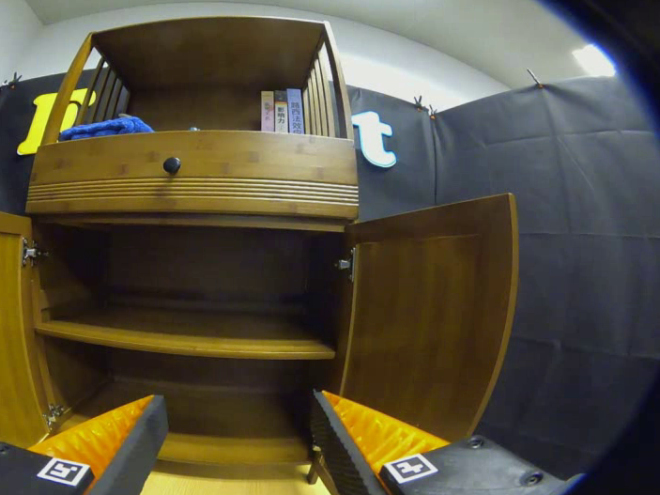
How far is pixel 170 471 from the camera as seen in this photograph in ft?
1.36

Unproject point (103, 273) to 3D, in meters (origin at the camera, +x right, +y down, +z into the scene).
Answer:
(-0.579, 0.074, 0.616)

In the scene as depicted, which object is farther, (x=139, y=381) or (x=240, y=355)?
(x=139, y=381)

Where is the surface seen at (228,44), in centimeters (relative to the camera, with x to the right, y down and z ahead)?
(-20.1, -60.0, 58.0)

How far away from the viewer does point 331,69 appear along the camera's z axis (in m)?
0.54

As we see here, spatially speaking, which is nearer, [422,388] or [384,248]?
[422,388]

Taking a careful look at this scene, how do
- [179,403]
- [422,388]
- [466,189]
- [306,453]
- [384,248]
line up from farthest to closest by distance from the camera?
[466,189], [179,403], [306,453], [384,248], [422,388]

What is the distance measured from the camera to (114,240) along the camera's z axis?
659 mm

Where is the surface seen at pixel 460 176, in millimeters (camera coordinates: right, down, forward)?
(589, -343, 1198)

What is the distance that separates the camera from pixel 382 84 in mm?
1290

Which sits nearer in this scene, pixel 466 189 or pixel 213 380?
pixel 213 380

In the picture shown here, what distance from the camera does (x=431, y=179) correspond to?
1288 mm

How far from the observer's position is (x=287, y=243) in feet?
2.73

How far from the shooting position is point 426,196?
4.150ft

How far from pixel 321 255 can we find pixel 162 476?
661 millimetres

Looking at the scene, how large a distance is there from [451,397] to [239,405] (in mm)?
634

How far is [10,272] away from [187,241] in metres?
0.50

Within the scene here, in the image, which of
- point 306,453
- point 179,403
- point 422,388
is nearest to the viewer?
point 422,388

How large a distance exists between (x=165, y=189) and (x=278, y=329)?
0.38m

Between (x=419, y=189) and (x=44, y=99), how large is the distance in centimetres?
153.7

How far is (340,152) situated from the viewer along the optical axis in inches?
18.66

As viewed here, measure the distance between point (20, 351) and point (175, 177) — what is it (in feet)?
1.36

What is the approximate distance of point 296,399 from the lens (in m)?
0.75
